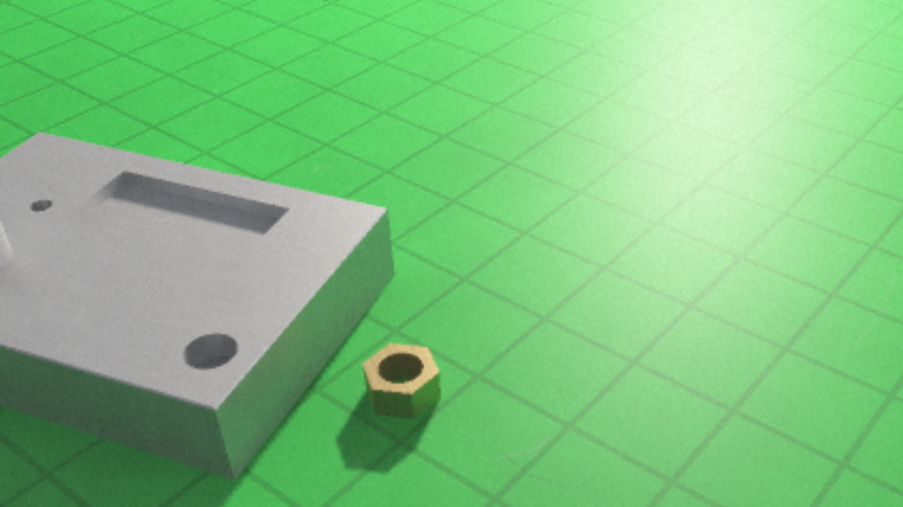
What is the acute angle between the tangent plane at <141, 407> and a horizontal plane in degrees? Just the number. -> 90
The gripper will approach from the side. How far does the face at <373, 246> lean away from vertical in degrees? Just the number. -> 1
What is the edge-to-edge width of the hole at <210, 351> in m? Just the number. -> 0.014
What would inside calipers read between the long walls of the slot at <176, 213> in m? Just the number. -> 0.030
